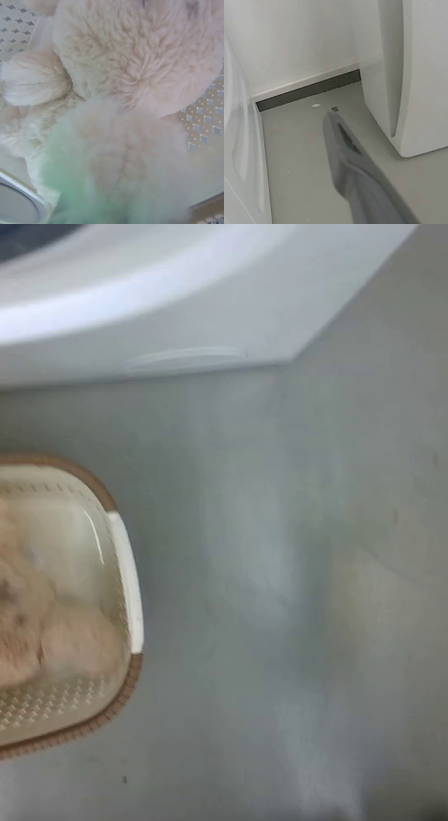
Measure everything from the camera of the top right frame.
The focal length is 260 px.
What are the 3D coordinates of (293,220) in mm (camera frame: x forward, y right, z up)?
(543, -88, -230)

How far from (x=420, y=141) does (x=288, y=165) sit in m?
0.307

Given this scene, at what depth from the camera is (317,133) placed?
731 millimetres

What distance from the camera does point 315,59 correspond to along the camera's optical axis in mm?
778

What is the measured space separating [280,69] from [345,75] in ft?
0.685

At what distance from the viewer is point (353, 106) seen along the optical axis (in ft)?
2.590

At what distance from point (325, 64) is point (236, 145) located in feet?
1.458

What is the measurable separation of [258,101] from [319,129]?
22.8 centimetres

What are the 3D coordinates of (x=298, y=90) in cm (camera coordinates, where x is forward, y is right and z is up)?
(83.1, -11.8, 7.1)

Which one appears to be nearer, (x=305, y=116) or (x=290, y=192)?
(x=290, y=192)

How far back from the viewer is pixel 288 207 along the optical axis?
56.4cm

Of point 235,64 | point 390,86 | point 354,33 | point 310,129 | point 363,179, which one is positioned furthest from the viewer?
point 310,129

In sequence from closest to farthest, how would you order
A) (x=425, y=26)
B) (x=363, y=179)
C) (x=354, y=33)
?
(x=363, y=179) < (x=425, y=26) < (x=354, y=33)

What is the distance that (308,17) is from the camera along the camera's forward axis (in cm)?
69.8

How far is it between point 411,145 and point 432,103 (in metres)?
0.116

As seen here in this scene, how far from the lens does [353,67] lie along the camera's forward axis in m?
0.831

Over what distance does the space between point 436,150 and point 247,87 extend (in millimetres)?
506

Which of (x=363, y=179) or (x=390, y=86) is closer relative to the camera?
(x=363, y=179)

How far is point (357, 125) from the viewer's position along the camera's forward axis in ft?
2.397

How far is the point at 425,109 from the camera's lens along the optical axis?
52.1cm

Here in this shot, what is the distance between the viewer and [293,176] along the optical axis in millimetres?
629

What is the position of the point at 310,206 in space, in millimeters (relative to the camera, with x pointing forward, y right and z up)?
(564, -56, -205)

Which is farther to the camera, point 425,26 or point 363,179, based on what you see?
point 425,26
